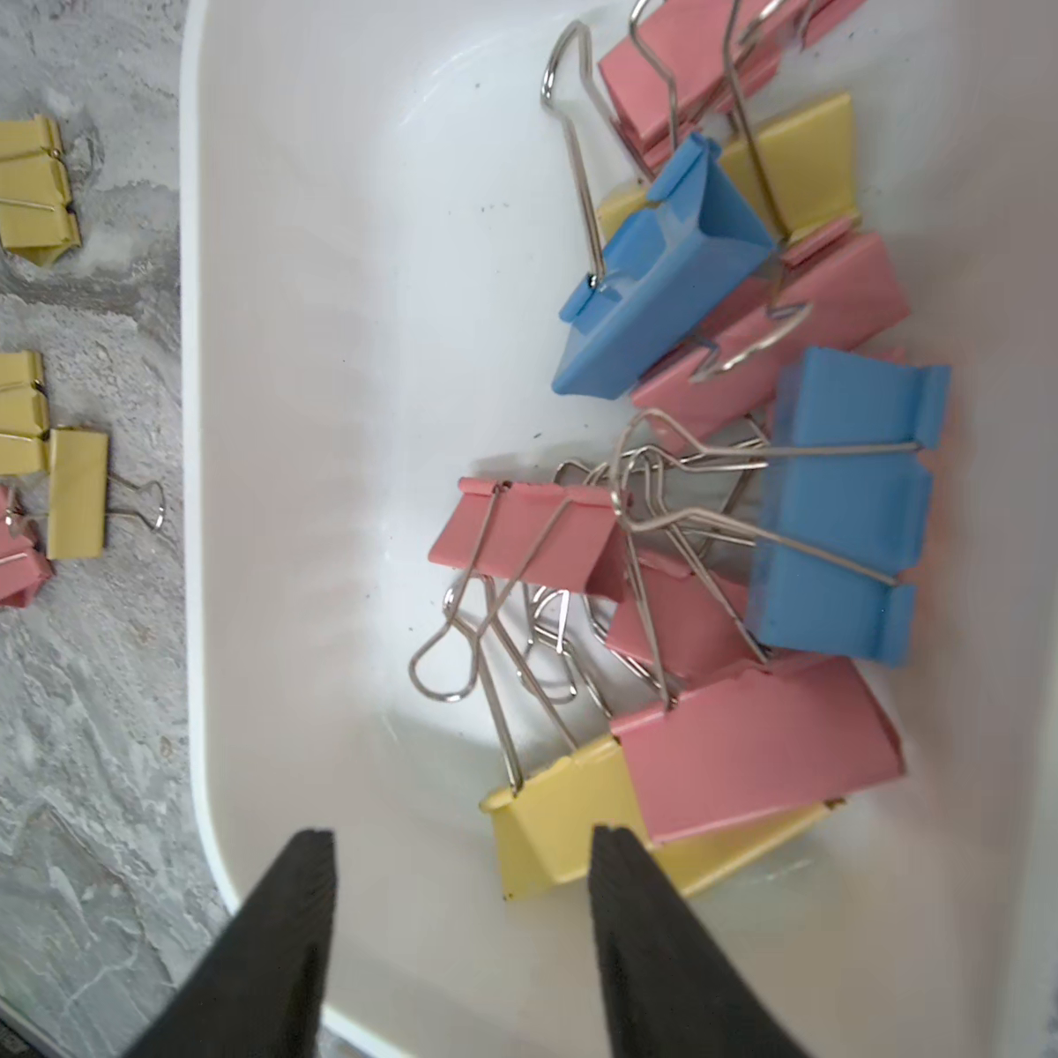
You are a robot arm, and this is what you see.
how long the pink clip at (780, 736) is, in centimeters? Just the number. 5.1
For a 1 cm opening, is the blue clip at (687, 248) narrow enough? No
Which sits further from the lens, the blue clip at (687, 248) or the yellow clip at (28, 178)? yellow clip
